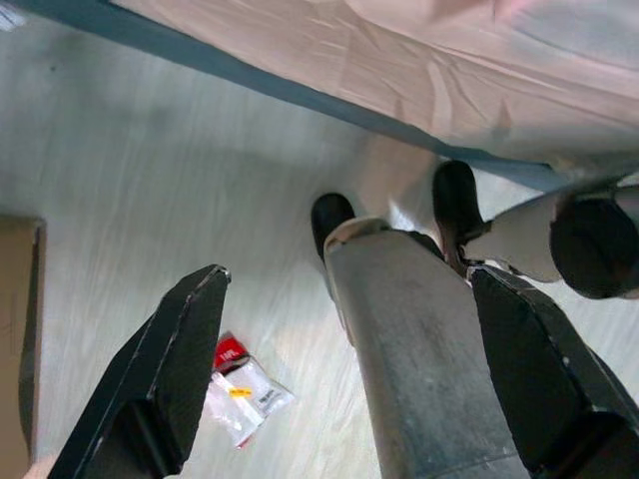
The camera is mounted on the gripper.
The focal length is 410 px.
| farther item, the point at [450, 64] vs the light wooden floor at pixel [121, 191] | The light wooden floor at pixel [121, 191]. |
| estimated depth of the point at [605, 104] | 0.260 m. |
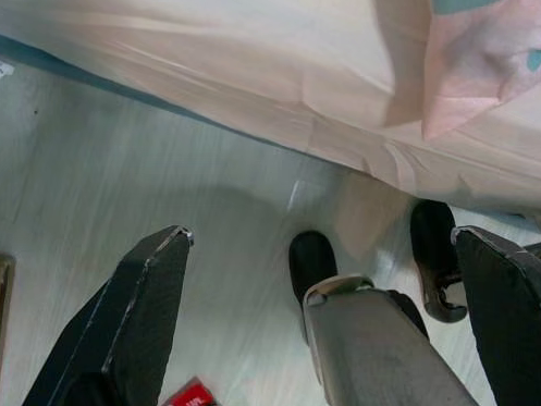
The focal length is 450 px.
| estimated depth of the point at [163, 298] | 0.093 m. |
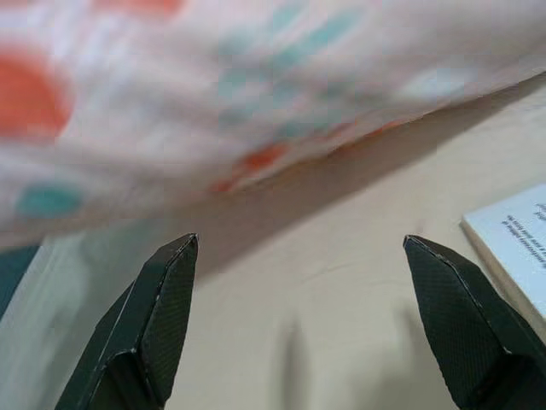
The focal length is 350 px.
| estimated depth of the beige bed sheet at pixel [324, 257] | 0.243 m. |
